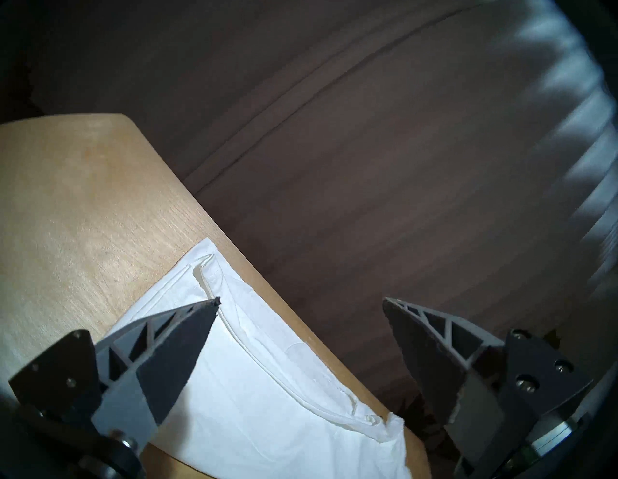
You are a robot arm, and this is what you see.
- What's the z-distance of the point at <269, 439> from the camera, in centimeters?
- approx. 22.8 centimeters
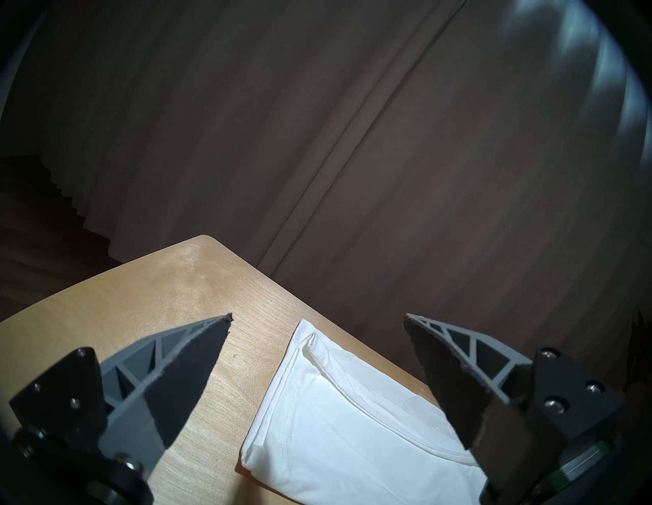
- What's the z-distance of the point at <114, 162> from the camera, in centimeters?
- approx. 102.5 centimeters
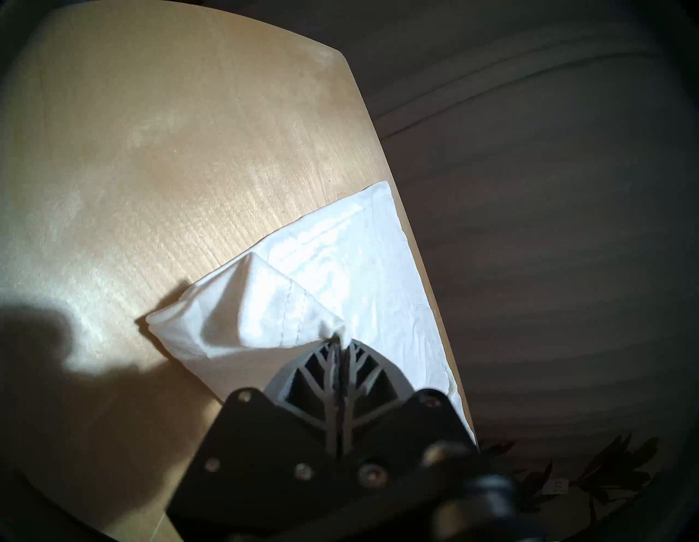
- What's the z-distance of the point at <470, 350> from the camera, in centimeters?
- approx. 113.4 centimeters
